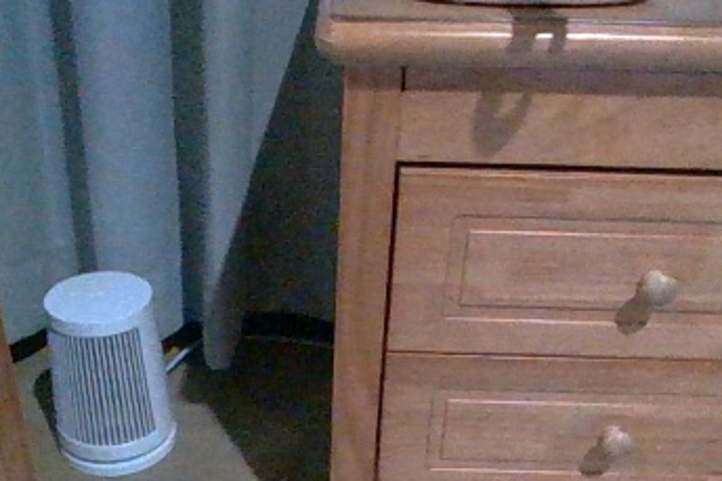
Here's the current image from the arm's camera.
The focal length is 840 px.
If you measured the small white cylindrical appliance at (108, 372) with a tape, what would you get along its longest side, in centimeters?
roughly 22.1 centimeters
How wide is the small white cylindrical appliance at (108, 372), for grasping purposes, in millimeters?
roughly 115 millimeters
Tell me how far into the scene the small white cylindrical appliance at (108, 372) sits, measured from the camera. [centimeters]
roughly 85.5 centimeters
